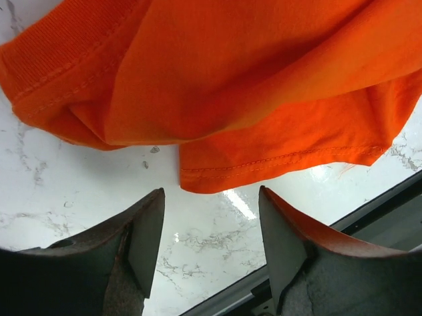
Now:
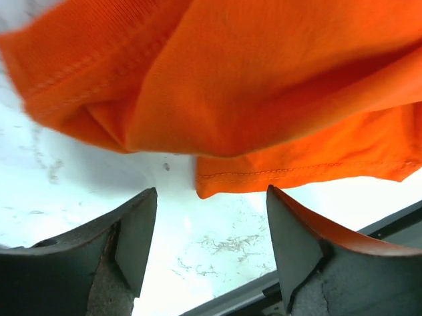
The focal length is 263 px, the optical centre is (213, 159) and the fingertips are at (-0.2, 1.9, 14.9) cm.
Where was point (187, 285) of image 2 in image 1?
[175, 287]
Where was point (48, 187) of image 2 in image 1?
[34, 188]
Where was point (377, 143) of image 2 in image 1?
[342, 128]
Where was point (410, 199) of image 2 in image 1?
[382, 185]
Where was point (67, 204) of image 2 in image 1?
[52, 205]
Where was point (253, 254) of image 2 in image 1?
[237, 251]
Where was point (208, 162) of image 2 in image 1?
[190, 158]
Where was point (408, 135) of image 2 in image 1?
[369, 119]
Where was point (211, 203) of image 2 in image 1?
[191, 199]
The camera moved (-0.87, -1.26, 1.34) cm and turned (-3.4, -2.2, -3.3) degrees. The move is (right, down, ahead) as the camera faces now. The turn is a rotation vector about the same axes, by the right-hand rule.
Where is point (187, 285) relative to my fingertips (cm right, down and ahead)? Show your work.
Same point in image 1: (175, 287)
Lens distortion: small
With the camera's turn undone = (175, 287) rotated by (3.4, 2.2, 3.3) degrees = (179, 266)
Parallax in y = 266 − 285 = -19 px
Pixels from centre = 266 − 159 = 107 px
Depth = (focal length × move down − pixels from centre × move ahead) / parallax = (263 × (-1.26) − 107 × 1.34) / (-19) = (-331.38 − 143.38) / (-19) = -474.76 / (-19) = 25.0 cm
Right of the camera ≈ -2.5 cm
Down from the camera ≈ 12.1 cm
From the fingertips = (right, down, depth) − fingertips = (-2.5, 12.1, 25.0) − (-0.2, 1.9, 14.9) = (-2.3, 10.2, 10.1) cm
Between the fingers? no
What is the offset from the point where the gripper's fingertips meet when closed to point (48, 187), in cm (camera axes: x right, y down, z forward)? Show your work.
Same point in image 1: (34, 188)
Lens distortion: small
With the camera's turn undone = (34, 188) rotated by (3.4, 2.2, 3.3) degrees = (48, 162)
Parallax in y = 162 − 187 = -25 px
Pixels from centre = 162 − 159 = 3 px
Depth = (focal length × move down − pixels from centre × move ahead) / parallax = (263 × (-1.26) − 3 × 1.34) / (-25) = (-331.38 − 4.02) / (-25) = -335.4 / (-25) = 13.4 cm
Right of the camera = (x − centre x) × depth / focal length = (48 − 213) × 13.4 / 263 = -8.4 cm
Down from the camera = (y − centre y) × depth / focal length = (187 − 159) × 13.4 / 263 = 1.4 cm
From the fingertips = (right, down, depth) − fingertips = (-8.4, 1.4, 13.4) − (-0.2, 1.9, 14.9) = (-8.2, -0.5, -1.5) cm
Between the fingers? no
